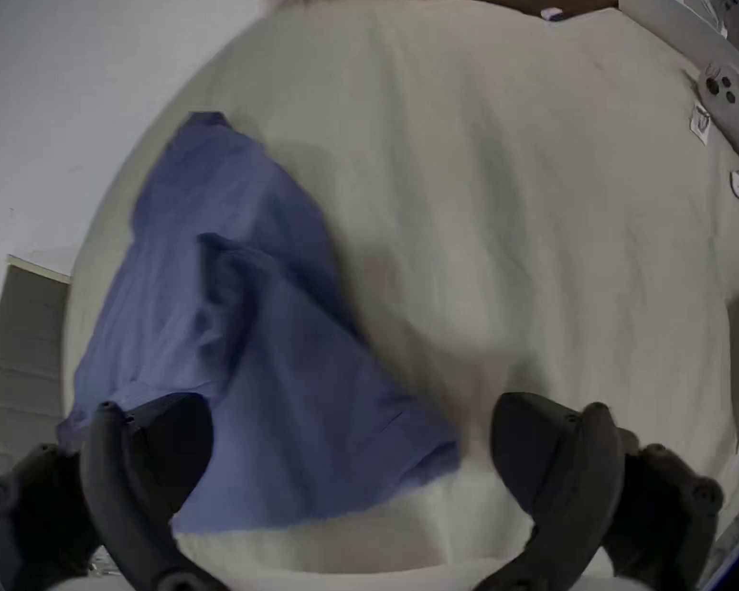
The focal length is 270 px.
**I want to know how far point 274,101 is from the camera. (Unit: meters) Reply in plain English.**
0.226 m.

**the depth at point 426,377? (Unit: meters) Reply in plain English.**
The depth is 0.116 m.

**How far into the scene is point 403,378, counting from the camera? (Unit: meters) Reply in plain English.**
0.120 m from the camera.

